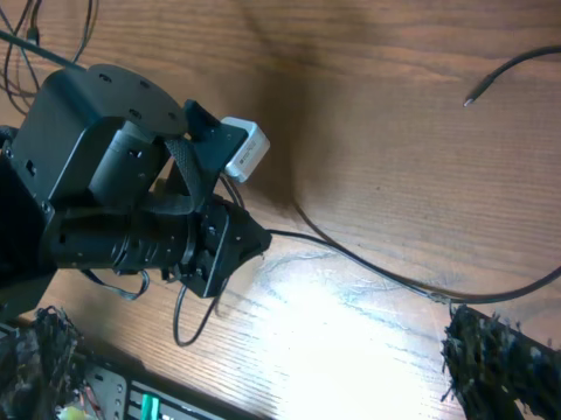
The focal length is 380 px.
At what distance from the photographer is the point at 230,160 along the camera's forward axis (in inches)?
10.44

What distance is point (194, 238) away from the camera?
266mm

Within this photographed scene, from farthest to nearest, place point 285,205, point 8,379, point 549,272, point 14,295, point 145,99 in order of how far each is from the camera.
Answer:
point 285,205 > point 549,272 > point 145,99 > point 14,295 > point 8,379

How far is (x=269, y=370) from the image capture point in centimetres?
42.1

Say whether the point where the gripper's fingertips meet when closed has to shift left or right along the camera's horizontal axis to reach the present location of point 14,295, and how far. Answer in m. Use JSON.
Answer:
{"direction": "left", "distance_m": 0.117}

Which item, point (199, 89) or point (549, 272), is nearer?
point (549, 272)

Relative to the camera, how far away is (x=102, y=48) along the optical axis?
0.497m

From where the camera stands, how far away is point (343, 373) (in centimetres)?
39.5

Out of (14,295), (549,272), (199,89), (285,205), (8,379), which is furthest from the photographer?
(199,89)

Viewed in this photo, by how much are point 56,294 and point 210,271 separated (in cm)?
39.5

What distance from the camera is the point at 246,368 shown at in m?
0.431

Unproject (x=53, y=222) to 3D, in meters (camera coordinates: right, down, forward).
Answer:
(-0.109, 0.006, 0.172)

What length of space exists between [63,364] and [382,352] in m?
0.346

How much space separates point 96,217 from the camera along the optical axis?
0.681ft

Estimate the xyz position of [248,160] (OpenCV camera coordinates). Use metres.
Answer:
(-0.024, -0.036, 0.277)

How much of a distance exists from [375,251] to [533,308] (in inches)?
5.40

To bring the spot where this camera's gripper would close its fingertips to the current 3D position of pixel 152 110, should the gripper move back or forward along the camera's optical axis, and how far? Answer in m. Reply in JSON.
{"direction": "forward", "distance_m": 0.097}

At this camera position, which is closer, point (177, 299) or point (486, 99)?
point (486, 99)

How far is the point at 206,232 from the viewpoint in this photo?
26.7 centimetres

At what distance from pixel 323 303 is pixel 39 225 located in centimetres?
29.3

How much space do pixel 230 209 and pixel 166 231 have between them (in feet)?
0.157

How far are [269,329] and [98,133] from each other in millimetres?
315

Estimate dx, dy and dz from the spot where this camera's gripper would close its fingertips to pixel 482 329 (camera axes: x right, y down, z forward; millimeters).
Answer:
(51, -9, -10)

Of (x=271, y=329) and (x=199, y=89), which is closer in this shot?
(x=271, y=329)

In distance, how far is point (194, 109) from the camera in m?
0.281

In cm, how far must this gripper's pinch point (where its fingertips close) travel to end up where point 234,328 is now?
35.8

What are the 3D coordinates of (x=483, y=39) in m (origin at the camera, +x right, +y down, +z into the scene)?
(0.181, -0.154, 0.353)
